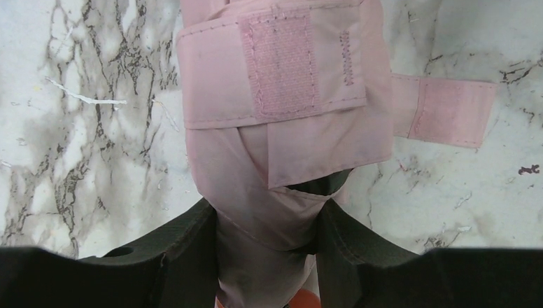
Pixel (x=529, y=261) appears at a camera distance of 3 cm.
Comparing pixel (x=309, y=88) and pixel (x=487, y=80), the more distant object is pixel (x=487, y=80).
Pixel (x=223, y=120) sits 9 cm from the camera.
